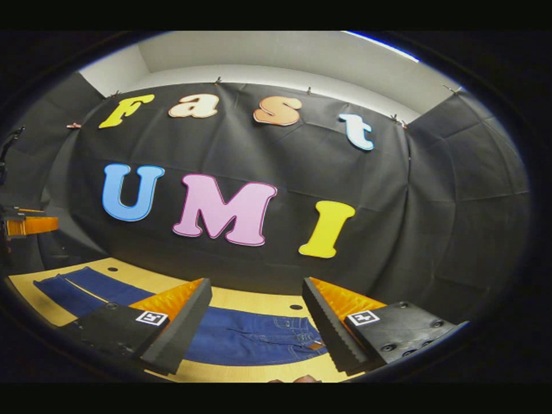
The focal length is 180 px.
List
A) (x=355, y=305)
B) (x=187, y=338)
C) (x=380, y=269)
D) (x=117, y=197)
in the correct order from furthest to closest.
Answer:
(x=380, y=269) → (x=117, y=197) → (x=355, y=305) → (x=187, y=338)

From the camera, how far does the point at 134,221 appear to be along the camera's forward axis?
1.916 feet

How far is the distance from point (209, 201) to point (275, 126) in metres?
0.419

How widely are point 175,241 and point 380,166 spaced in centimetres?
100.2

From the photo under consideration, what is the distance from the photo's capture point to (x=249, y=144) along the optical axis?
0.614m

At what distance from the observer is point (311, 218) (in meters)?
0.677

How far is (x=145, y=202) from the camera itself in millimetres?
591

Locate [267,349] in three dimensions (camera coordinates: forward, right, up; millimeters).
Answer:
(322, -5, -458)

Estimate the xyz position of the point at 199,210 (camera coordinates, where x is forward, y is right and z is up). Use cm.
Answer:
(62.2, -29.1, -1.0)

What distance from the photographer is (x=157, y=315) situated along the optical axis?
5.6 centimetres

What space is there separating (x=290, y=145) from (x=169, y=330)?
679 millimetres

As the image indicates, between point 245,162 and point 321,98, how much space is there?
0.523 metres

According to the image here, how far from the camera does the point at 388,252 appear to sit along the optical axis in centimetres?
75.0

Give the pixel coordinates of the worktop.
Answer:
[233, 298]

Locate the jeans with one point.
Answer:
(256, 342)

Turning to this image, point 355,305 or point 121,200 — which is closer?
point 355,305

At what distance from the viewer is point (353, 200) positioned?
0.688m

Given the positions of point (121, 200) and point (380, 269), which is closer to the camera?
point (121, 200)

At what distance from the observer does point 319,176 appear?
0.658 m
